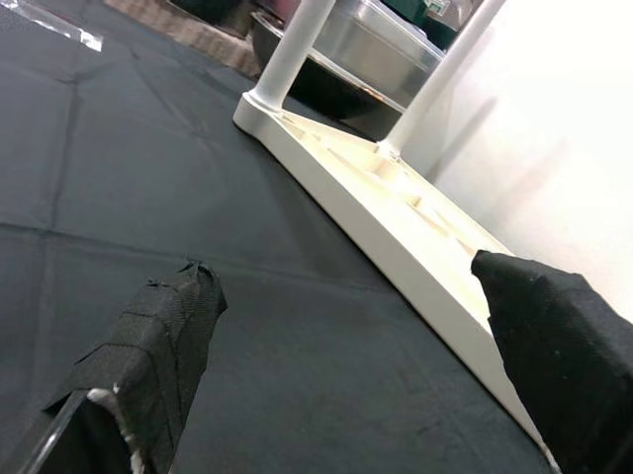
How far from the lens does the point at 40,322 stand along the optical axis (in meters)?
0.16

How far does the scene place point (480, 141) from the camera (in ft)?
2.61

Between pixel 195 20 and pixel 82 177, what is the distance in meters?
0.87

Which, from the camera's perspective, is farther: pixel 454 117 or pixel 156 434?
pixel 454 117

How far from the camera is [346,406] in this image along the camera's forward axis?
0.707 ft

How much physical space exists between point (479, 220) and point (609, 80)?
0.30m

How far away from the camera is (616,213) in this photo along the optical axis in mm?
609

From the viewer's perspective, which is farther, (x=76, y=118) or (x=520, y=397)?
(x=76, y=118)

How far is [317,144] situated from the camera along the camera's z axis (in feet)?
1.73

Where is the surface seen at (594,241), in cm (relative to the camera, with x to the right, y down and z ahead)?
(42.8, 0.5, 62.3)

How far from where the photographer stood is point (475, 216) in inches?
30.50

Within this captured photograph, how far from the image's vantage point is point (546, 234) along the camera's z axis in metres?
0.68

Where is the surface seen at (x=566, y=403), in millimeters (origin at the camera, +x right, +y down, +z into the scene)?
(44, 29, 72)

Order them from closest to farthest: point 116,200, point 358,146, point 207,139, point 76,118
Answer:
point 116,200
point 76,118
point 207,139
point 358,146

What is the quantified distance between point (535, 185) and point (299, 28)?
49.7cm

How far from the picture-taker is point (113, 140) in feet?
0.98

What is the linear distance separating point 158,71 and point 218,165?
204 mm

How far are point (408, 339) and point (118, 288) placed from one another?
20.9 cm

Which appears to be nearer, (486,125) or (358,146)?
(358,146)

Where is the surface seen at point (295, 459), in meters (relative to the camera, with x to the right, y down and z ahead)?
(-0.011, 0.095, 0.172)

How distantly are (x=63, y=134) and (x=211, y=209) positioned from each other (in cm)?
10.8

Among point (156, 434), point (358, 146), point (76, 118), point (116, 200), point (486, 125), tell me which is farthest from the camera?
point (486, 125)

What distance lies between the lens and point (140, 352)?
0.06 meters
